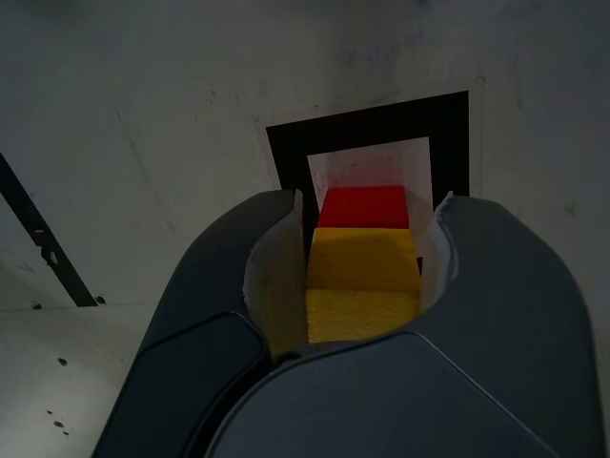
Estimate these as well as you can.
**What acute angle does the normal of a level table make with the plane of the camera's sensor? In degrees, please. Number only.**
58

